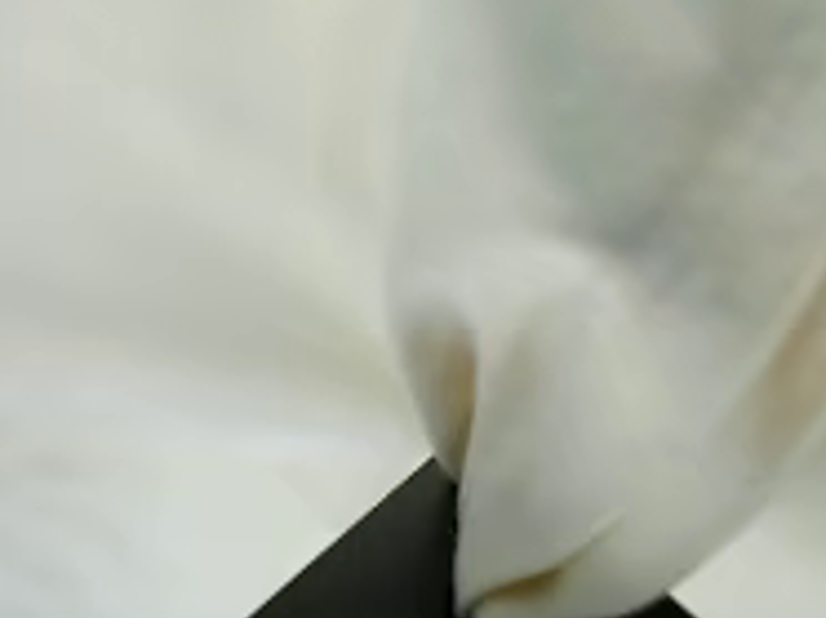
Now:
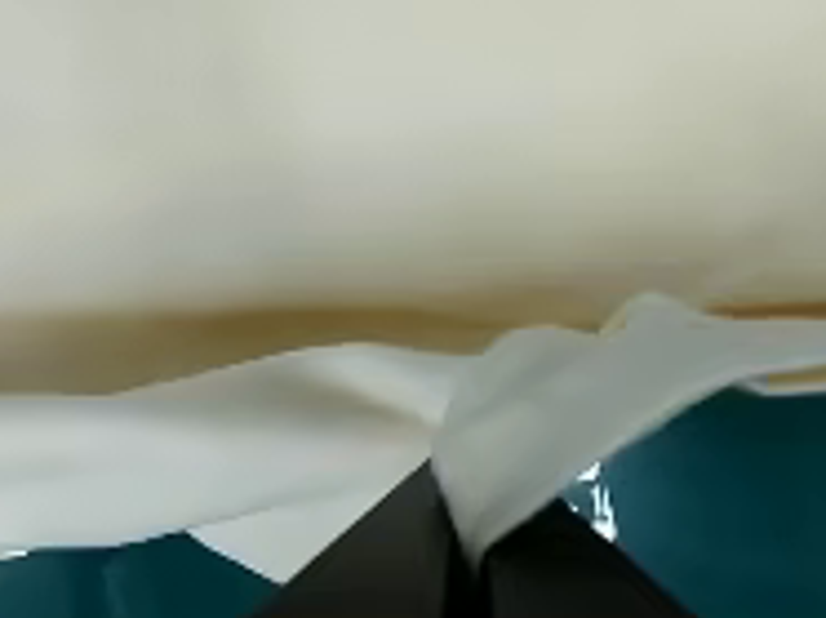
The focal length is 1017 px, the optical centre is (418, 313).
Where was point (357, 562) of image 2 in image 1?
on the gripper
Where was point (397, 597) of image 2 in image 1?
on the gripper
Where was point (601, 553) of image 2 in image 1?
on the gripper
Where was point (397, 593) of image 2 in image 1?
on the gripper
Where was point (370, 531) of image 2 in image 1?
on the gripper
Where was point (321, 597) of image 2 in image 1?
on the gripper
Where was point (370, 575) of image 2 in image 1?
on the gripper
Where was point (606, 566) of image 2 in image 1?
on the gripper
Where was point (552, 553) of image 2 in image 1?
on the gripper
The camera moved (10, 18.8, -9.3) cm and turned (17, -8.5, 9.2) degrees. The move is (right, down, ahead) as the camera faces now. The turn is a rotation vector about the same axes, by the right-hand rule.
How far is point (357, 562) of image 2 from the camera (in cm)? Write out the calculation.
Match in image 1: it moves with the camera, so can't triangulate
Estimated depth ≈ 12.1 cm
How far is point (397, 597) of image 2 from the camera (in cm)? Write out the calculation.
Match in image 1: it moves with the camera, so can't triangulate
Estimated depth ≈ 11.3 cm
